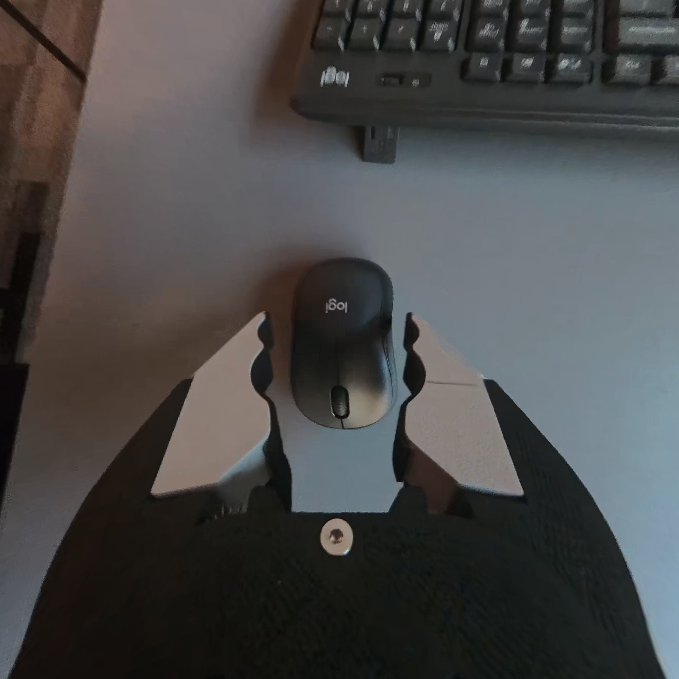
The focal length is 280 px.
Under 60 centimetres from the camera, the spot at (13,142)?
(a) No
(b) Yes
a
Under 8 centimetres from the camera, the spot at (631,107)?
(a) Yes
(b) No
b
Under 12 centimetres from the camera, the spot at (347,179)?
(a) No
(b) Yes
a
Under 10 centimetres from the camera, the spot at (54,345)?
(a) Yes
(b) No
b
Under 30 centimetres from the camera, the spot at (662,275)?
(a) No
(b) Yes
b
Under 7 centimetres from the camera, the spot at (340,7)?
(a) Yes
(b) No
b
